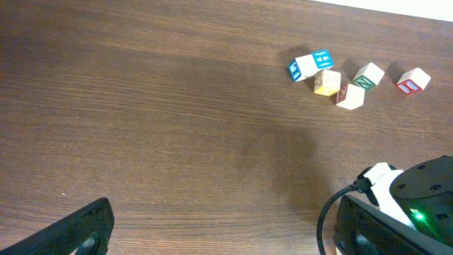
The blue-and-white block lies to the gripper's right.
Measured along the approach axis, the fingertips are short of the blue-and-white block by 30.8cm.
